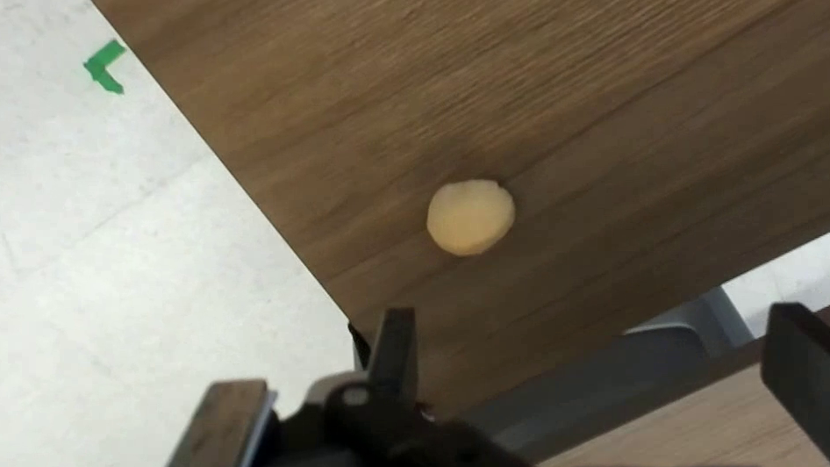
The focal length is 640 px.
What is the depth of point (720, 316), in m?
0.730
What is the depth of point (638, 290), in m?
0.431
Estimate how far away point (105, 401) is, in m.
1.286
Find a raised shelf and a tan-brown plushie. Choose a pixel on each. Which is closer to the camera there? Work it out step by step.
Raised shelf: pixel (697, 425), depth ≈ 32.1 cm
Tan-brown plushie: pixel (471, 218), depth ≈ 36.2 cm
Comparison: 32.1 < 36.2
Closer: raised shelf
